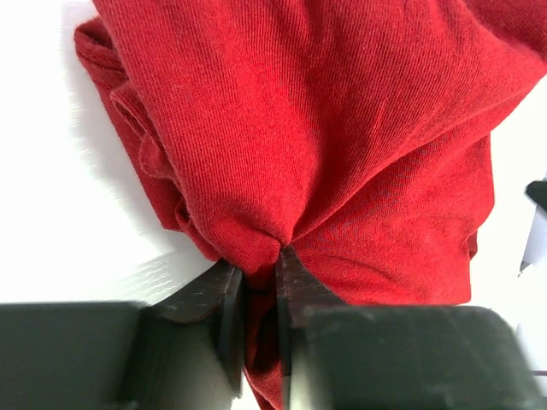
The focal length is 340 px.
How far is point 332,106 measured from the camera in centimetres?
12.2

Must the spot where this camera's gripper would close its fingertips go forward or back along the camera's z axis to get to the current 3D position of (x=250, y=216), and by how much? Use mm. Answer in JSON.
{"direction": "back", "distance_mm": 39}

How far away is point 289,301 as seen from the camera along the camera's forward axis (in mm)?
80

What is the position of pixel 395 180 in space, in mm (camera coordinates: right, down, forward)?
(57, -14, 160)

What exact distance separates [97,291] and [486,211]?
0.240 meters

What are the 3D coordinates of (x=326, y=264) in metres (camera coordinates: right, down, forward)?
(0.024, 0.026, 0.161)

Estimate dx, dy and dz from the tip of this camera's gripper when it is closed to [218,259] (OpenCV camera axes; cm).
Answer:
(-1.6, 0.2, -2.5)

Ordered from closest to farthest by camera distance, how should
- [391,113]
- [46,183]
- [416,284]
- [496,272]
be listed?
1. [46,183]
2. [391,113]
3. [416,284]
4. [496,272]

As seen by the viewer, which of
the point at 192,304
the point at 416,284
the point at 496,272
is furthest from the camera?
the point at 496,272

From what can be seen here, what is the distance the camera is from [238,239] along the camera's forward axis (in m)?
0.110

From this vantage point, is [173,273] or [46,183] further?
[173,273]

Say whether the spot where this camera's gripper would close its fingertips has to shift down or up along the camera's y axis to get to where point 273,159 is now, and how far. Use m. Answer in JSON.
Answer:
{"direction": "up", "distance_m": 0.034}

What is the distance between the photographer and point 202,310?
72 mm

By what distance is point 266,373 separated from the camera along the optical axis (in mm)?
115

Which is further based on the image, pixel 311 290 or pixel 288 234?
pixel 288 234

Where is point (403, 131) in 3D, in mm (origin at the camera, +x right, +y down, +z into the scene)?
(49, -30, 127)

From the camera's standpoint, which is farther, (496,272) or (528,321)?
(528,321)

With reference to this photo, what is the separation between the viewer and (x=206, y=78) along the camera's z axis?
9.7 cm

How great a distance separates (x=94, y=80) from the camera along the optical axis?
0.320 ft

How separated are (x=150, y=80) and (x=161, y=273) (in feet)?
0.241

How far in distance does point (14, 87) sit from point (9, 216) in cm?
3.6

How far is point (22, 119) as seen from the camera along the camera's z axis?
0.090 meters

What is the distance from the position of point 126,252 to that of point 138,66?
2.52 inches

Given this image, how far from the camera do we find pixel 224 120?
0.102 metres

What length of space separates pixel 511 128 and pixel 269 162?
339 mm

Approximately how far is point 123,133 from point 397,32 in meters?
0.096

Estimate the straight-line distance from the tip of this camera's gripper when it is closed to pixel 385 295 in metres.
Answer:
0.081
